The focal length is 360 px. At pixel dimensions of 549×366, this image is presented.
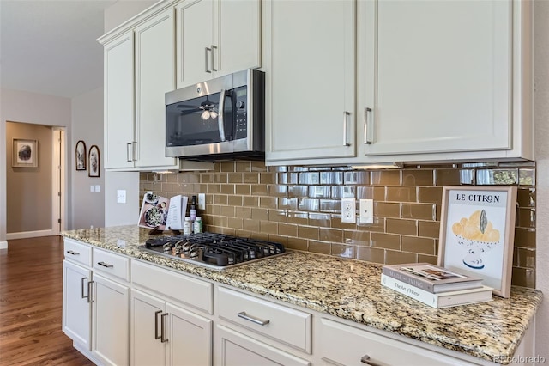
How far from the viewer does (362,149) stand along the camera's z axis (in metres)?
1.39

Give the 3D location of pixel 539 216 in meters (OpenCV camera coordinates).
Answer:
(0.92, 0.12, 1.25)

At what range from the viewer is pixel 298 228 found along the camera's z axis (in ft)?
6.39

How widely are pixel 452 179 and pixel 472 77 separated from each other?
45 cm

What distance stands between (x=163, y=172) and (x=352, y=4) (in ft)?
5.67

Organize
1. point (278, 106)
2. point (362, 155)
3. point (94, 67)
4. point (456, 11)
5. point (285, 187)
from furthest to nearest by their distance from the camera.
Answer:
point (94, 67), point (285, 187), point (278, 106), point (362, 155), point (456, 11)

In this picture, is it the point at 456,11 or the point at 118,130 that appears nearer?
the point at 456,11

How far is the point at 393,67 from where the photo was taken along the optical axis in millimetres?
1306

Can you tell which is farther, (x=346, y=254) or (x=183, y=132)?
(x=183, y=132)

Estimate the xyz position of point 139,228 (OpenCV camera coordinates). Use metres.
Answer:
(-1.04, 0.35, 2.76)

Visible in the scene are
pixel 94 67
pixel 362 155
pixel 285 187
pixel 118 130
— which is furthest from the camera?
pixel 94 67

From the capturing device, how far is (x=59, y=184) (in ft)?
25.9

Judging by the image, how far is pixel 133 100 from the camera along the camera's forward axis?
2.51m

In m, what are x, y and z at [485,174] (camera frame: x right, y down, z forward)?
(0.80, -0.03, 1.36)

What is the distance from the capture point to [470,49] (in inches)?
44.9

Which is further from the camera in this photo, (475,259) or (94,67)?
(94,67)

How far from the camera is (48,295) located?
3.82 metres

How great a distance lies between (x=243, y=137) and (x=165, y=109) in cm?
73

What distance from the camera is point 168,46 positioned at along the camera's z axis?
7.28 feet

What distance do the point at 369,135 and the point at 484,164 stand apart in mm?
452

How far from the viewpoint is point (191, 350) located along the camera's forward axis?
1606 millimetres

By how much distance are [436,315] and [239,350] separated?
2.49ft

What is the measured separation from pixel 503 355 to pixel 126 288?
1.81m
